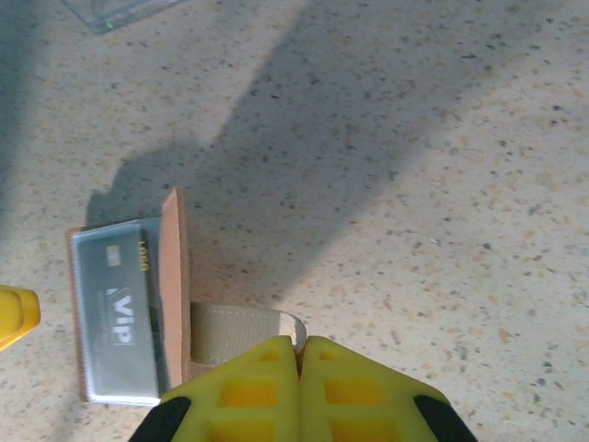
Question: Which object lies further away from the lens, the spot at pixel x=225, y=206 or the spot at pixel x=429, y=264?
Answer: The spot at pixel x=225, y=206

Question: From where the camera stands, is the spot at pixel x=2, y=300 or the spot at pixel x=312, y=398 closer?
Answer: The spot at pixel x=312, y=398

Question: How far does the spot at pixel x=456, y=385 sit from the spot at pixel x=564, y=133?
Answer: 10.5 centimeters

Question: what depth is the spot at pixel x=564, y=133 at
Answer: 13.1 centimeters

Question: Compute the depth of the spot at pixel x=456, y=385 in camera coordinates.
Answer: 14.4 centimeters

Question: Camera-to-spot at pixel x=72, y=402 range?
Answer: 22.6 centimeters

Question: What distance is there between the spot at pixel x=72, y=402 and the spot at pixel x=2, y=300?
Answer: 13.8 centimeters

